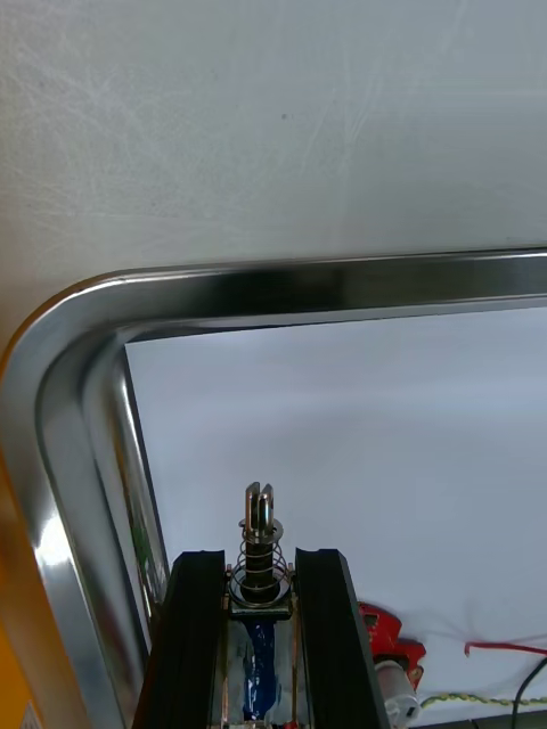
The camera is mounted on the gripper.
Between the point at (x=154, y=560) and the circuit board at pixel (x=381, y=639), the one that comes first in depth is the point at (x=154, y=560).
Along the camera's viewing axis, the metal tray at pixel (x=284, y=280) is 0.09 m out.
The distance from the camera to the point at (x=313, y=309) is 0.10 m.
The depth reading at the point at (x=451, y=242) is 0.13 m.
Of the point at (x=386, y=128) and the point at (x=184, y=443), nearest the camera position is the point at (x=386, y=128).
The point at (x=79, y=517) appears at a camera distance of 0.12 m.
